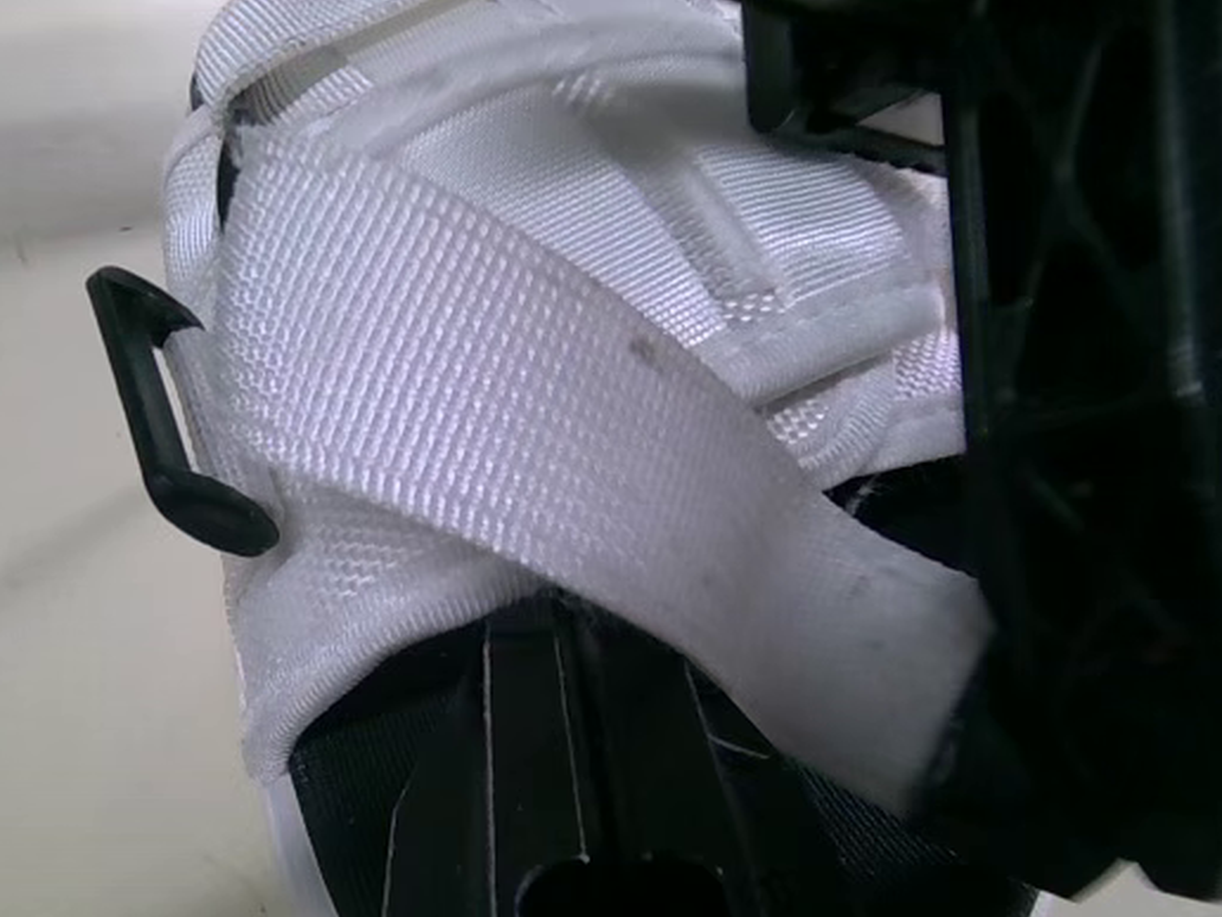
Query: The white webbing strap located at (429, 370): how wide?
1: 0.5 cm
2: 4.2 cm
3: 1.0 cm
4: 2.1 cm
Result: 4
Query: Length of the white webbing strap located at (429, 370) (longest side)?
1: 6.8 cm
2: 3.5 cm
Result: 1
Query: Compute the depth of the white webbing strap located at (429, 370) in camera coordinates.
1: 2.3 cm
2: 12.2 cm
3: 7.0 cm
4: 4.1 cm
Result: 3
